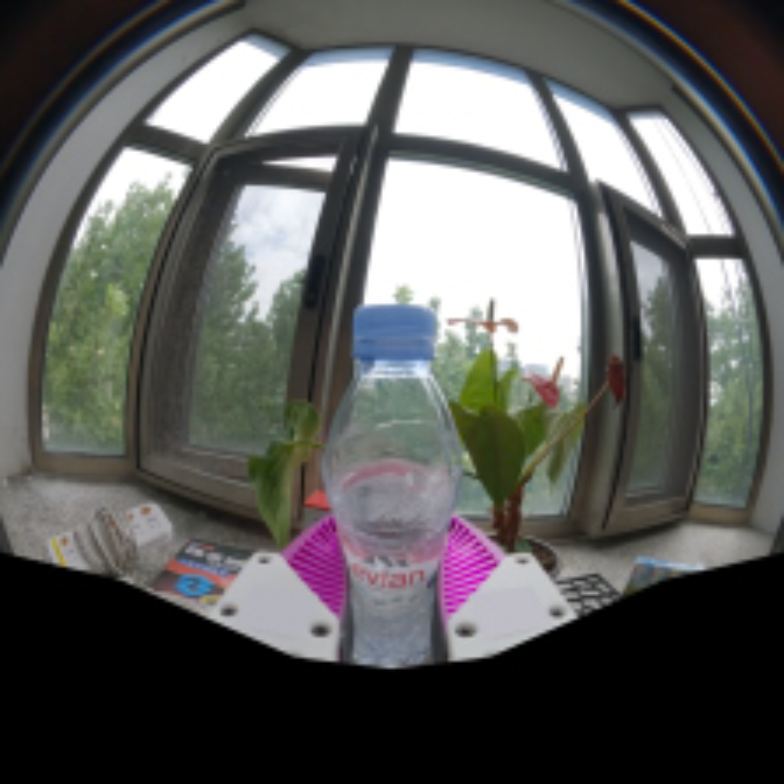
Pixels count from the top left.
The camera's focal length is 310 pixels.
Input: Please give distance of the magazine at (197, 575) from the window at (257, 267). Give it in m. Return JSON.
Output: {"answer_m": 0.738}
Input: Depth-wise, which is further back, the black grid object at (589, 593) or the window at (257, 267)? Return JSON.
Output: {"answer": "window"}
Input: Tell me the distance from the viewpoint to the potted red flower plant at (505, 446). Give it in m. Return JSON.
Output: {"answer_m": 0.319}
